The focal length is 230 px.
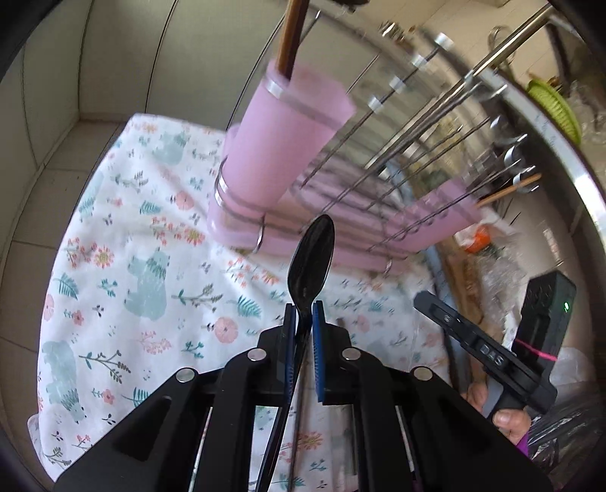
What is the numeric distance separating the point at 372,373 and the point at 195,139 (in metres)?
0.304

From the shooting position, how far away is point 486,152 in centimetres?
51.7

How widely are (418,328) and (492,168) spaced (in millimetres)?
572

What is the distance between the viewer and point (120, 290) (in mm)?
146

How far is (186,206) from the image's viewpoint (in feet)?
0.691

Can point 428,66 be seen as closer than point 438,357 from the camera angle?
No

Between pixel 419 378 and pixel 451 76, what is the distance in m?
1.277

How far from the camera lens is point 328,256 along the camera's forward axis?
0.130 m

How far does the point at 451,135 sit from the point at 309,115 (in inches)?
20.62

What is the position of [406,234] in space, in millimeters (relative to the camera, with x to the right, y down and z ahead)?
(122, -17, 259)

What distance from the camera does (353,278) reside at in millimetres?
292

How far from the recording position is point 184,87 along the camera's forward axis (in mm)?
659

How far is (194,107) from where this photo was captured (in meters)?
0.758

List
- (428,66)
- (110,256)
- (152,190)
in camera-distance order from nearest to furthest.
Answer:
(110,256) < (152,190) < (428,66)

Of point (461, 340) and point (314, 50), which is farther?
point (314, 50)

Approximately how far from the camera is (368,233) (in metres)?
0.276

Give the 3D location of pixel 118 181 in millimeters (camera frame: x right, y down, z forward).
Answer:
(-189, -70, 176)

